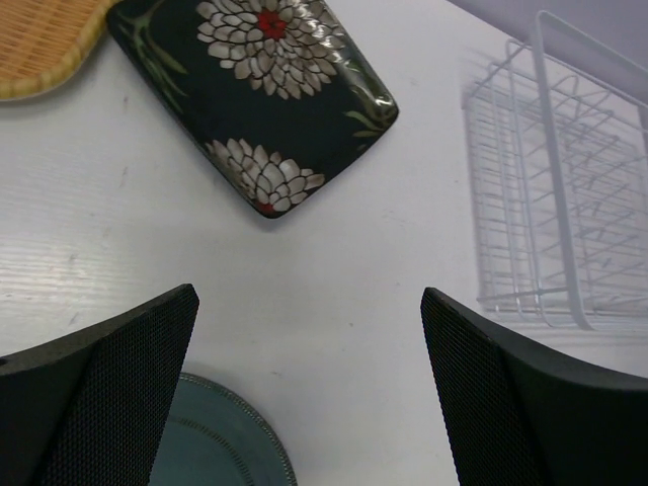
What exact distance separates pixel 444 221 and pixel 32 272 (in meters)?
0.356

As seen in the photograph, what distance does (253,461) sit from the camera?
0.268m

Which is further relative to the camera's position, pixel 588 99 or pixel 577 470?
pixel 588 99

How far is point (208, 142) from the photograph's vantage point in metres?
0.294

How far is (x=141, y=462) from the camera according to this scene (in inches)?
4.22

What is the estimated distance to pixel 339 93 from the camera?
37.0cm

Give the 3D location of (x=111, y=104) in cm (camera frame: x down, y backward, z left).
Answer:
(-10.2, -28.5, 15.3)

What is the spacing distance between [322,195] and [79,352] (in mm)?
282

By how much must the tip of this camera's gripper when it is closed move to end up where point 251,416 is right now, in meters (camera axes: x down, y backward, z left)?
(0.099, -0.119, 0.042)

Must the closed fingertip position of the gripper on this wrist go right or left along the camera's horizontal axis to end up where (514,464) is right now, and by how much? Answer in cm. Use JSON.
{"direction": "right", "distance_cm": 4.4}

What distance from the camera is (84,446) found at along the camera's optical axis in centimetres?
8.2

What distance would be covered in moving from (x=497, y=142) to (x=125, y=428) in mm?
498

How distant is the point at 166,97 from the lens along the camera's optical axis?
0.935 feet

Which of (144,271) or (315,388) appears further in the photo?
(315,388)

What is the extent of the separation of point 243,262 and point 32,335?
0.140m

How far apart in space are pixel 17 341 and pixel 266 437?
166 mm

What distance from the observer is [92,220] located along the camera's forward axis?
0.265 meters

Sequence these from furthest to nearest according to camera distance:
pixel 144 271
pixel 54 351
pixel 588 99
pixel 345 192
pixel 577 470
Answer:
pixel 588 99 → pixel 345 192 → pixel 144 271 → pixel 54 351 → pixel 577 470

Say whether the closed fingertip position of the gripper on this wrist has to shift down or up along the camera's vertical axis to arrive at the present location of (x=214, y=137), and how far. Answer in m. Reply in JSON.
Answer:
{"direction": "up", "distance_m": 0.100}

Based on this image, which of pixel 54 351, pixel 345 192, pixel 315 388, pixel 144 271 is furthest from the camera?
pixel 345 192

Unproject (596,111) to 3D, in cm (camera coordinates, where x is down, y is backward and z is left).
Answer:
(-21.2, -62.1, -43.5)

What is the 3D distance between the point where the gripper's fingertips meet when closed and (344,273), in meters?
0.199

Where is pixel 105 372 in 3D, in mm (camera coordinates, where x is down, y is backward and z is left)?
(29, -90, 50)

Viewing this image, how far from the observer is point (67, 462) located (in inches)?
3.05

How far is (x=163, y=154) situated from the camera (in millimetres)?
296

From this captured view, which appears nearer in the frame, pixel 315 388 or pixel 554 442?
pixel 554 442

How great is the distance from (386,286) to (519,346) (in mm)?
277
